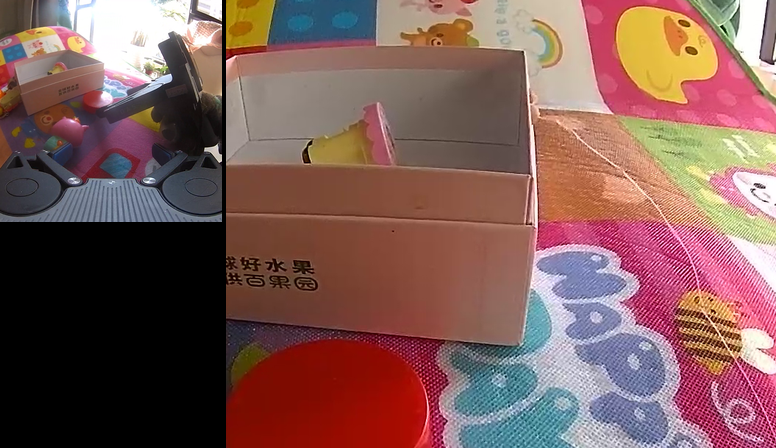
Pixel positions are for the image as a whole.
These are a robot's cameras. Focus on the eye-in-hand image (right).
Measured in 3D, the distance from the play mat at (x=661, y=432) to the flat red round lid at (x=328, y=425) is 107 mm.
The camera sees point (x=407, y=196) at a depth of 172 mm.
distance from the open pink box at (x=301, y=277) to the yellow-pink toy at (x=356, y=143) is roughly 88 mm
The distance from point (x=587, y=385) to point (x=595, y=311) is 42 mm.
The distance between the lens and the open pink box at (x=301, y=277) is 185 mm.
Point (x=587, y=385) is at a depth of 184 mm.
